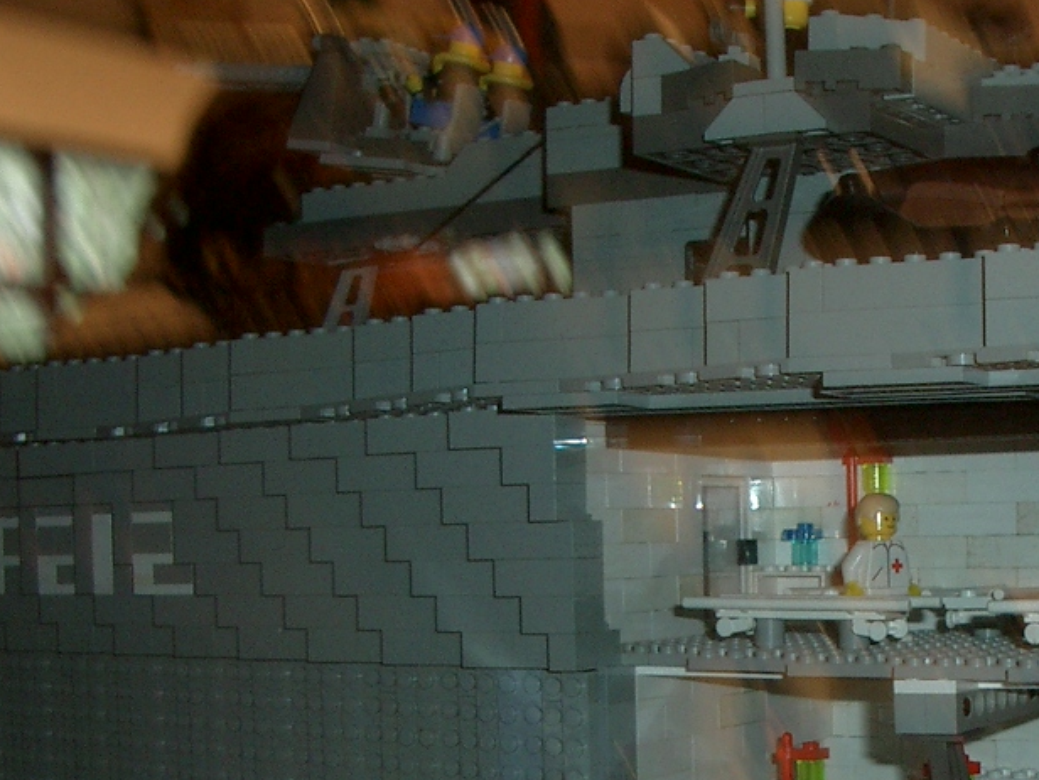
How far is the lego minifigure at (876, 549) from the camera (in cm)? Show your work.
Opposite edges: (876, 492), (876, 594)
Actual span ~ 2.7 cm
Span in pixels = 594 - 492 = 102 px
Focal length ~ 2180 px
Depth = focal length * actual span / span in pixels = 2180 * 2.7 / 102 = 57.7 cm
